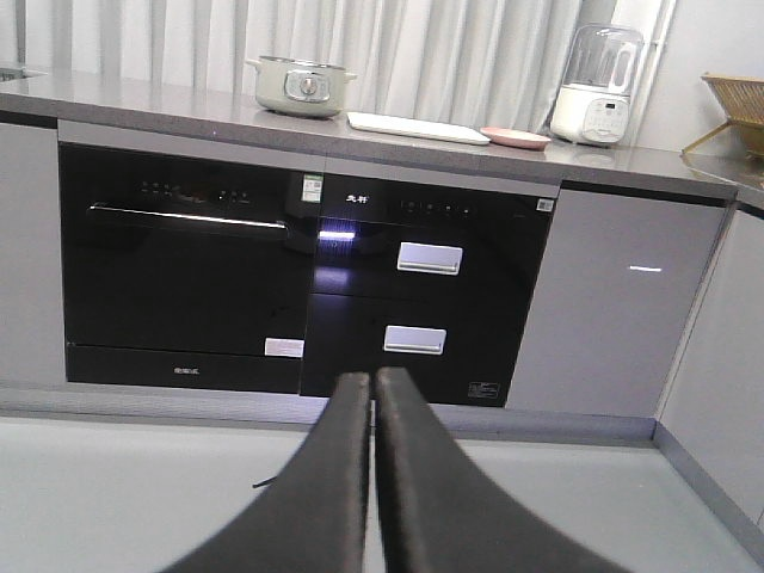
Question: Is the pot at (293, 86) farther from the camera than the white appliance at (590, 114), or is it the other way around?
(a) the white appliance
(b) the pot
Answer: a

